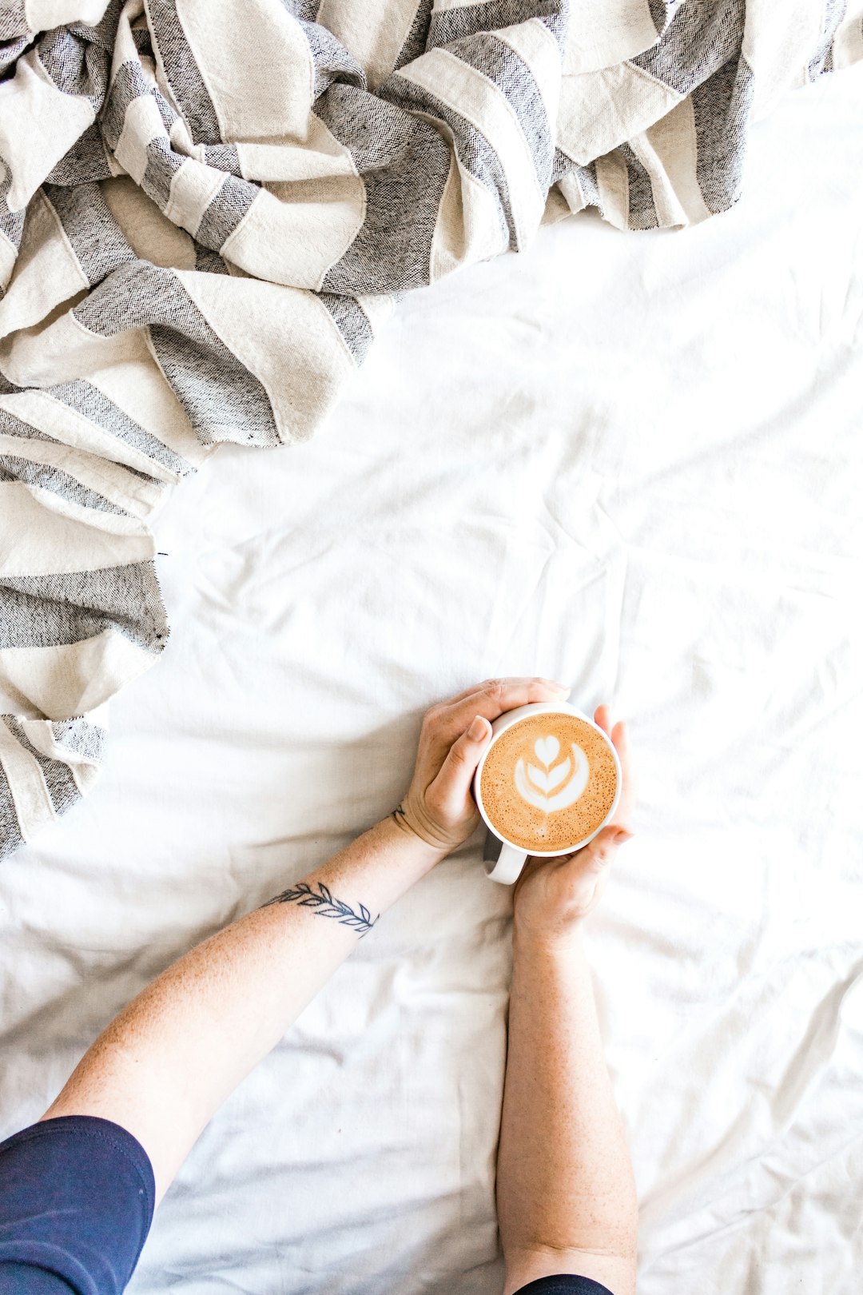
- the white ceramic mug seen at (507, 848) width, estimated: 9.0 centimeters.
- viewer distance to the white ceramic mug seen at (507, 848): 78.9 centimeters.
